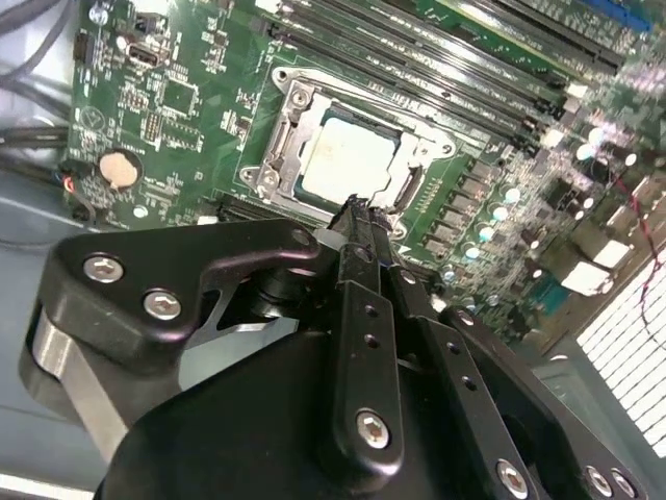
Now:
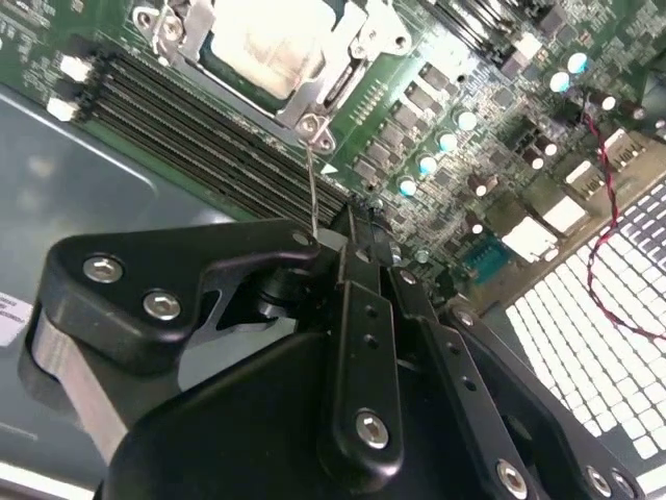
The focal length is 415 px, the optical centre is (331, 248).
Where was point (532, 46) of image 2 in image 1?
[556, 137]
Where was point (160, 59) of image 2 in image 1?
[264, 200]
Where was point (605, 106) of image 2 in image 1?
[628, 163]
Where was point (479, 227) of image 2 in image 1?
[538, 272]
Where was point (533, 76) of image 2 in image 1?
[561, 149]
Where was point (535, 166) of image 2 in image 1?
[577, 217]
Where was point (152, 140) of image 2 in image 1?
hidden
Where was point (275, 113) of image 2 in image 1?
hidden
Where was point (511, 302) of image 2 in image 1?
[580, 331]
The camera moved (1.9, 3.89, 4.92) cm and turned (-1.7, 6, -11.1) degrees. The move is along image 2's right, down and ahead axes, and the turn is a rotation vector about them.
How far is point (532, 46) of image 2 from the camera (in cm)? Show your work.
Same point in image 1: (556, 137)
Lens distortion: small
With the camera's turn undone = (556, 137) rotated by (1.7, -6, 11.1) degrees = (521, 169)
Parallax in y = 169 − 46 = 123 px
Pixels from centre = 169 − 248 = -79 px
Depth = (focal length × move down − pixels from centre × move ahead) ÷ parallax = (415 × 3.89 − (-79) × 4.92) ÷ 123 = (1614.35 − (-388.68)) ÷ 123 = 2003.03 ÷ 123 = 16.3 cm
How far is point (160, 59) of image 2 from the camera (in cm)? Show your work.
Same point in image 1: (264, 200)
Lens distortion: small
With the camera's turn undone = (264, 200) rotated by (1.7, -6, 11.1) degrees = (230, 170)
Parallax in y = 170 − 59 = 111 px
Pixels from centre = 170 − 248 = -78 px
Depth = (focal length × move down − pixels from centre × move ahead) ÷ parallax = (415 × 3.89 − (-78) × 4.92) ÷ 111 = (1614.35 − (-383.76)) ÷ 111 = 1998.11 ÷ 111 = 18.0 cm
